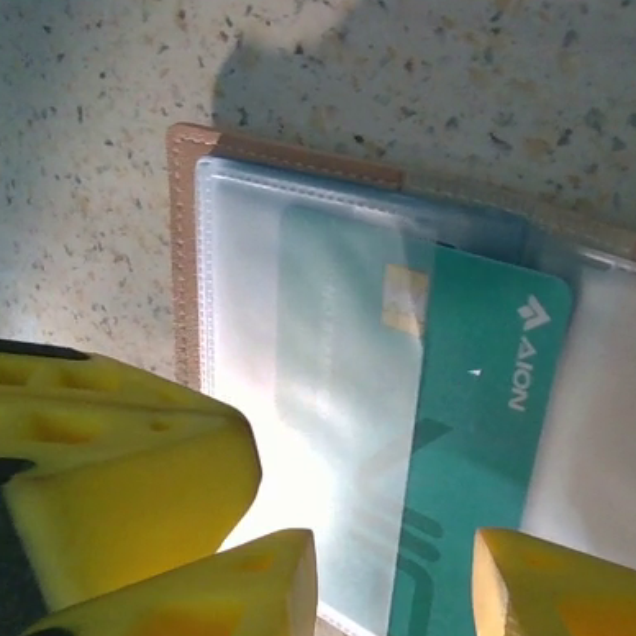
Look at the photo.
<question>Would the gripper have to move left or right to meet the teal card at (497, 317)?
a. left
b. right</question>
<answer>b</answer>
<question>How far should I advance the hand so its fingertips are level with the teal card at (497, 317)?</question>
<answer>2.0 centimetres.</answer>
<question>wrist view, how much up or down to line the jaws with the teal card at (497, 317)?
a. down 3.0 centimetres
b. up 3.0 centimetres</question>
<answer>b</answer>
